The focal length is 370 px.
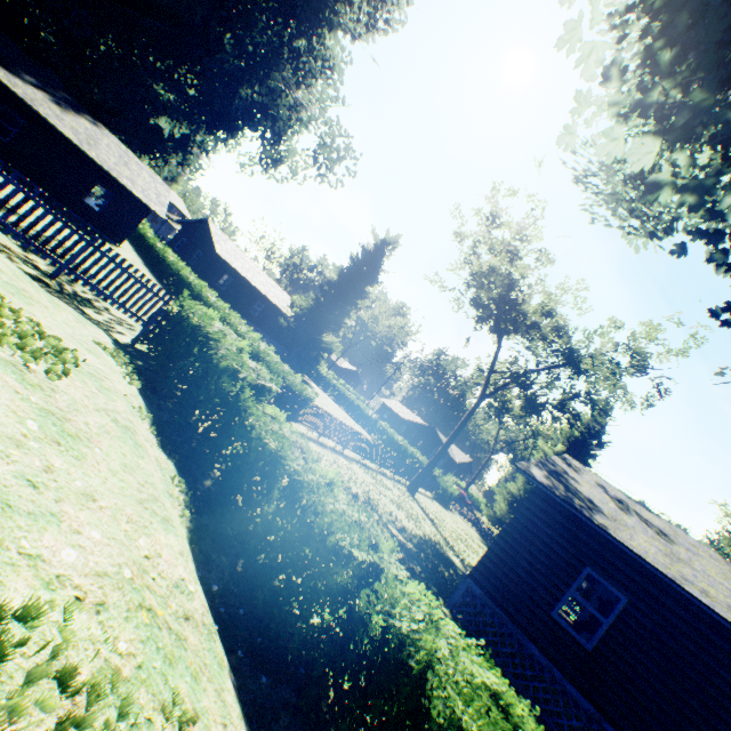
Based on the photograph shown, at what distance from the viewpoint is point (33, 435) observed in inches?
110

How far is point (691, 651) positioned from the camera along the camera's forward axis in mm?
8266

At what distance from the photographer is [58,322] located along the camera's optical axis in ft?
19.5

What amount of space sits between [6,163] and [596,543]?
53.8ft

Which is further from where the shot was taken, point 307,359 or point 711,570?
point 307,359

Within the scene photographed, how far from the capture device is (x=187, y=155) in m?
41.7

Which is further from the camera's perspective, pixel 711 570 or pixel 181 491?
pixel 711 570

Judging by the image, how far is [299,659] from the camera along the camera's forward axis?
4.81 m

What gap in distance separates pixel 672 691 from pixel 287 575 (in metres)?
9.61

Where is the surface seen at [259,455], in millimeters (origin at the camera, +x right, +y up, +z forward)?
(-1799, -1526, 6223)

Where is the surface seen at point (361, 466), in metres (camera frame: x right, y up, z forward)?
(-0.22, -5.64, 20.39)

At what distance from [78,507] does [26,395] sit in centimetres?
136

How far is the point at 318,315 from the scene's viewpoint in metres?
42.7

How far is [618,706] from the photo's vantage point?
839 centimetres

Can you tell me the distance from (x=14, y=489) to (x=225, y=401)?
19.0 feet

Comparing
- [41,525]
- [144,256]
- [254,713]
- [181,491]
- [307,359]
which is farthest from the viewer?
[307,359]

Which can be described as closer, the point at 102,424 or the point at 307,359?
the point at 102,424

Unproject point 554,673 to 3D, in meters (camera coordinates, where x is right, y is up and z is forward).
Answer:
(4.66, -7.59, 9.02)

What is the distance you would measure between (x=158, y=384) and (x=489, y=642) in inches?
462

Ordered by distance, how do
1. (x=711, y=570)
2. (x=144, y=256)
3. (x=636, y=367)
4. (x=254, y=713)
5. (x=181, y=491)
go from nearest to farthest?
(x=254, y=713)
(x=181, y=491)
(x=711, y=570)
(x=636, y=367)
(x=144, y=256)

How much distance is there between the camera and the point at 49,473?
8.50 ft

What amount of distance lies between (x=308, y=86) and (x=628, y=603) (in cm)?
2130

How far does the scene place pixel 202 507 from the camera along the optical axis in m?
5.90
